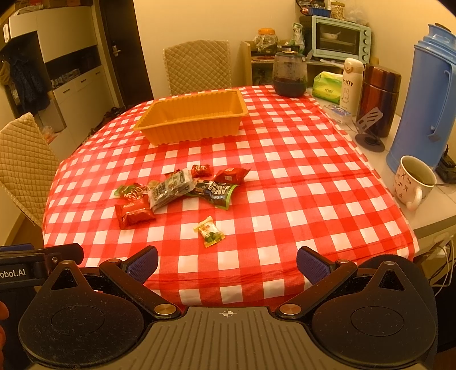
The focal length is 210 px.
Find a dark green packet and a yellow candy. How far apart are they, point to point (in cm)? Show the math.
Dark green packet: at (216, 192), depth ≈ 35.2 cm
Yellow candy: at (209, 231), depth ≈ 30.6 cm
Offset in the image plane ≈ 5.8 cm
Depth offset = 35.2 - 30.6 = 4.6 cm
Total distance = √(offset in the image plane² + depth offset²) = √(5.8² + 4.6²) = 7.4 cm
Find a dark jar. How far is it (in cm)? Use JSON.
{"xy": [290, 74], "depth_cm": 62.2}
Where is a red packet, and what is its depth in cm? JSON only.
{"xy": [134, 212], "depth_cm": 32.9}
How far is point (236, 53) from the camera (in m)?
1.32
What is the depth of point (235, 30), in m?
1.19
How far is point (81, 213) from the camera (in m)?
0.37
